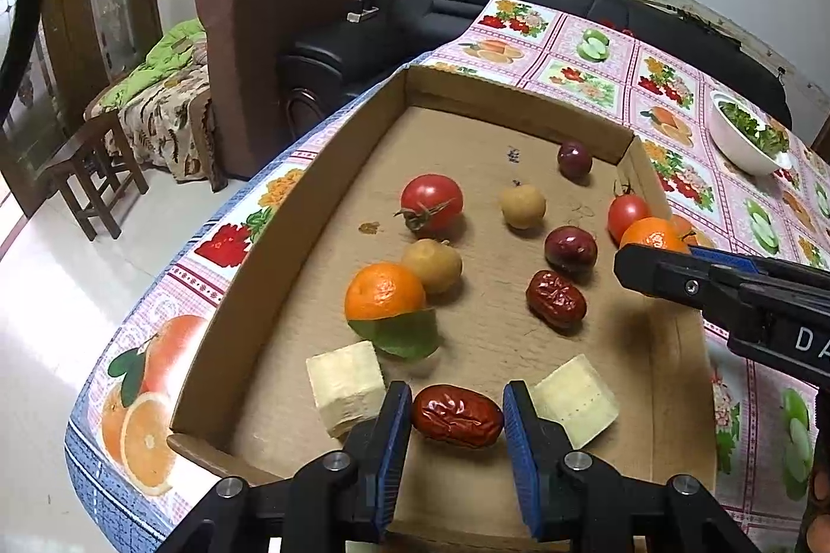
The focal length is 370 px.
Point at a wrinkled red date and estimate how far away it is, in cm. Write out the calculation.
Location: (446, 412)
Opposite edges: (450, 443), (464, 388)
Apparent span = √((464 - 450)² + (443 - 388)²) = 57 px
Real span ≈ 1.9 cm
Distance from the camera = focal length × real span / apparent span = 370 × 1.9 / 57 = 12.3 cm
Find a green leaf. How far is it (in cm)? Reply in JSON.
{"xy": [409, 335], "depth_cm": 13.9}
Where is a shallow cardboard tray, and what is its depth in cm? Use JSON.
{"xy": [245, 415], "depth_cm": 13.0}
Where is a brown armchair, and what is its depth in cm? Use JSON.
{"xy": [261, 14], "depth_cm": 78.1}
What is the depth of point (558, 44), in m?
0.415
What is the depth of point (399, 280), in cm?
14.0
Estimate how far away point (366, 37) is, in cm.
105.7
